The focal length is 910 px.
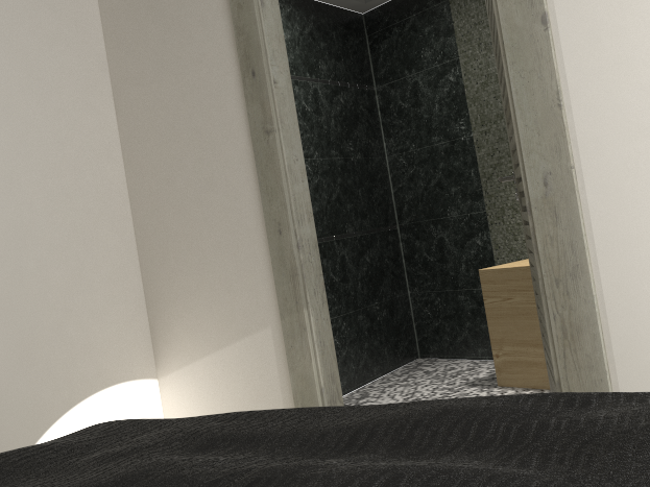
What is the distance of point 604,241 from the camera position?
3.08 m

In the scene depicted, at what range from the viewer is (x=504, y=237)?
20.6ft

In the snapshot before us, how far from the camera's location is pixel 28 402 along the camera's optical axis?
3.98 m

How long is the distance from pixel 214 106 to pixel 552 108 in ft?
5.57

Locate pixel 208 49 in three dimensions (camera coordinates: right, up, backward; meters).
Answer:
(-0.53, 0.89, -4.18)

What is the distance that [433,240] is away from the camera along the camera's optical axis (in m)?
6.93

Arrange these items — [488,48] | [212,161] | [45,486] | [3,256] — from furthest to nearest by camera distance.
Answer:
[488,48] > [212,161] > [3,256] > [45,486]

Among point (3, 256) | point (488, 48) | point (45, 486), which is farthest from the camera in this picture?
point (488, 48)

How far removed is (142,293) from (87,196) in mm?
576

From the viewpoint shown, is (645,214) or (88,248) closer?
(645,214)

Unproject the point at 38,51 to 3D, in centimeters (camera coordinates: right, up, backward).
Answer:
(-132, 89, -427)

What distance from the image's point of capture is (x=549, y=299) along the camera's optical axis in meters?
3.21

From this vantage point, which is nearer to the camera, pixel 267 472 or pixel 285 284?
pixel 267 472

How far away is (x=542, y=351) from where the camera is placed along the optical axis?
527cm

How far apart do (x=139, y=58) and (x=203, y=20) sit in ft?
1.61

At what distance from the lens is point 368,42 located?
7247mm

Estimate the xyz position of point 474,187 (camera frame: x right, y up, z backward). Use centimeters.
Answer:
(107, 40, -647)

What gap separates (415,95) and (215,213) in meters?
3.01

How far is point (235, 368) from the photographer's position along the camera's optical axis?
4304 mm

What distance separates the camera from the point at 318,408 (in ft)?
5.73

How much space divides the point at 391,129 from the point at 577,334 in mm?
4203

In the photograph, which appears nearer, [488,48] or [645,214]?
[645,214]

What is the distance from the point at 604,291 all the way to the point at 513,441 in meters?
1.93
